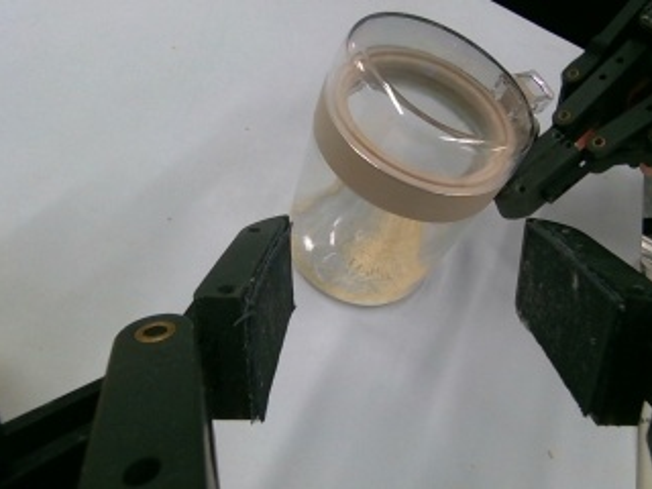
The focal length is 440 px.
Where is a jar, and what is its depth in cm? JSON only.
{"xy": [424, 125], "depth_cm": 15.8}
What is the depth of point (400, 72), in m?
0.18
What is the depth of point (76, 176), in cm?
21.4
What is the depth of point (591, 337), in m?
0.08
